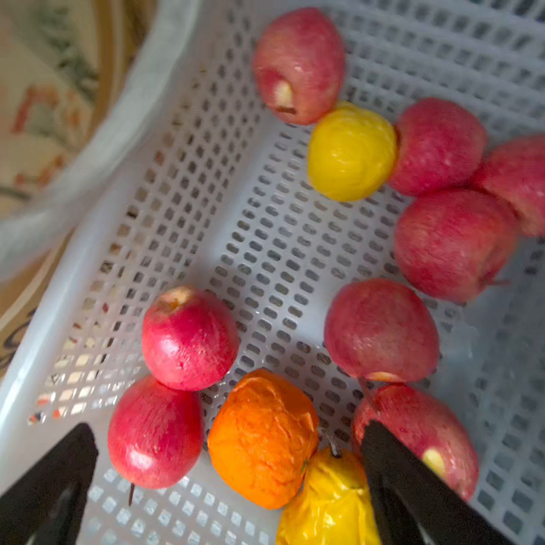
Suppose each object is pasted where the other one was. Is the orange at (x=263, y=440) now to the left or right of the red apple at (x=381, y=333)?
Right.
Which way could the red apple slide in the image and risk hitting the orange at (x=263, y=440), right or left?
Left.
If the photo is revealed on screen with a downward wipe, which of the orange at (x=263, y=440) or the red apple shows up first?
The red apple.
